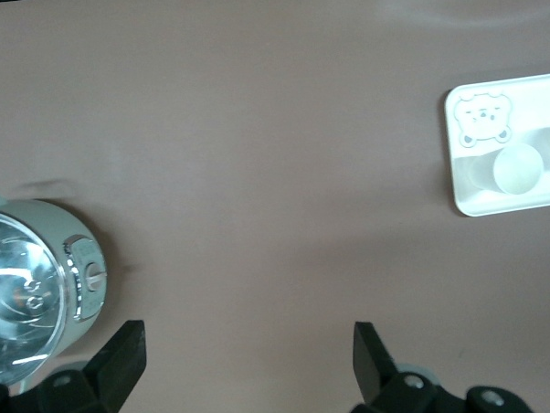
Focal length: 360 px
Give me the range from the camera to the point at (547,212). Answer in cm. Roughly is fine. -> 62 cm
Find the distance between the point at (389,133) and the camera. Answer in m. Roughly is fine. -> 0.60 m
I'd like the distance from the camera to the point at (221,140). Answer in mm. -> 584 mm
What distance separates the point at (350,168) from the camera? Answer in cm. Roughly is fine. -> 60 cm
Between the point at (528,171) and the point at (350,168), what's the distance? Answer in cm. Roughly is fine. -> 26 cm
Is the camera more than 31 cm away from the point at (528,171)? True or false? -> True
